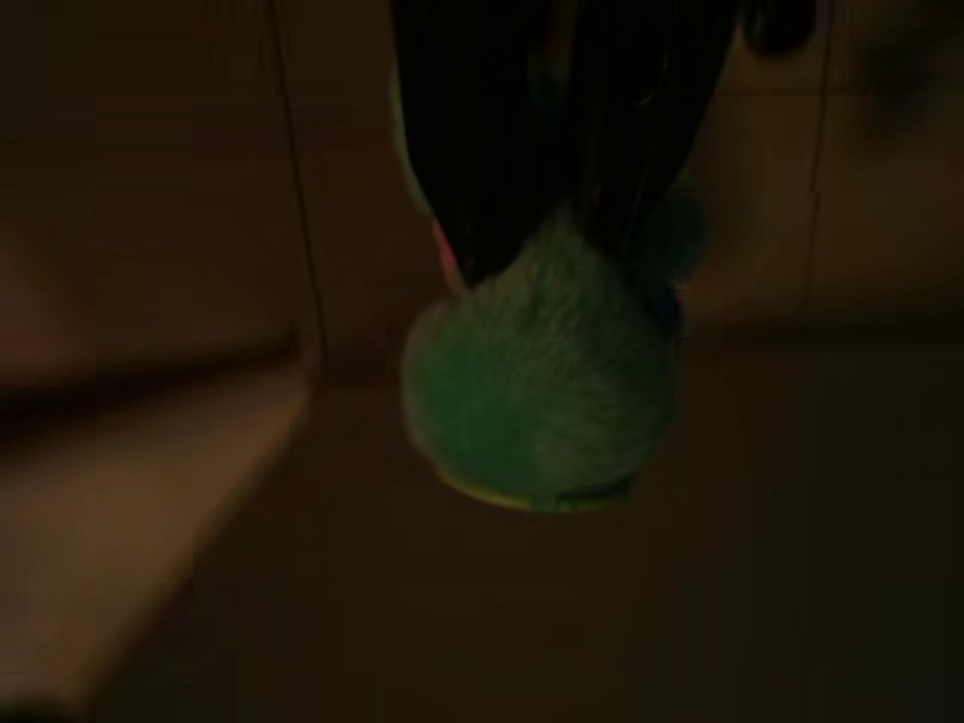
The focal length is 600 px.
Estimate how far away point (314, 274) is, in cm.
70.8
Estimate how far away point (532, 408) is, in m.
0.090
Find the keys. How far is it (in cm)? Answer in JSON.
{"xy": [536, 378], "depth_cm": 8.7}
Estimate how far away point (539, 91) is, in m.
0.070
